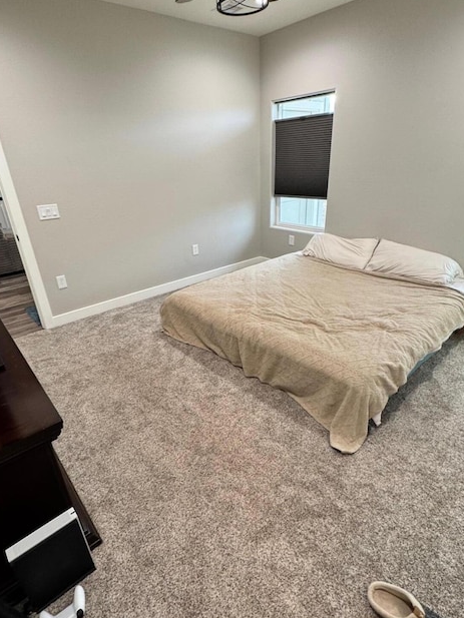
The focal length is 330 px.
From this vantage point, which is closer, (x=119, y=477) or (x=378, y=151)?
(x=119, y=477)

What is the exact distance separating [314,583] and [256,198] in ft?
14.0

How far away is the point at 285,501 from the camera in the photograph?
5.00ft

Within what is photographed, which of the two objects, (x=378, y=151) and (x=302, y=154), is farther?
(x=302, y=154)

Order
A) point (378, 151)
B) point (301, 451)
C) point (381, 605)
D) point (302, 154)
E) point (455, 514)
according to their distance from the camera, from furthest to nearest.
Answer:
point (302, 154)
point (378, 151)
point (301, 451)
point (455, 514)
point (381, 605)

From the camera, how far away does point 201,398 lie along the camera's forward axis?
87.0 inches

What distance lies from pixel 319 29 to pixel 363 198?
1716mm

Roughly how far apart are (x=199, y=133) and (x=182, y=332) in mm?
2427

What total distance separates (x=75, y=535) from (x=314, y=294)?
2155 mm

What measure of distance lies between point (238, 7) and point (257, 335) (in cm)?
190

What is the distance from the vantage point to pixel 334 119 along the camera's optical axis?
11.6 ft

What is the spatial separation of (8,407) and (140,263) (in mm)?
2775

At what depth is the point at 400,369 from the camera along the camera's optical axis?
73.0 inches

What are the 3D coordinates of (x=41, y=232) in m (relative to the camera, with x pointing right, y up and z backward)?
(-1.75, 0.69, -3.07)

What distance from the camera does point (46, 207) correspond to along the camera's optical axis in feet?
9.98

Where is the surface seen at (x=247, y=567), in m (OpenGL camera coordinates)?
(0.06, -1.01, -1.28)

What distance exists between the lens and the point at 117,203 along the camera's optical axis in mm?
3450

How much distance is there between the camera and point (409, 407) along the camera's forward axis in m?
2.07

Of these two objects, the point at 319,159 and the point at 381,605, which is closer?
the point at 381,605

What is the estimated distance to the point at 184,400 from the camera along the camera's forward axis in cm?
220

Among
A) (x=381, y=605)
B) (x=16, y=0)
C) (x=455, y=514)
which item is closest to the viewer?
(x=381, y=605)

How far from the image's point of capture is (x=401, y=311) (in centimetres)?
237

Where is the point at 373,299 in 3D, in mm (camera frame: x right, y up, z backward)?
(1078, 64, -2572)
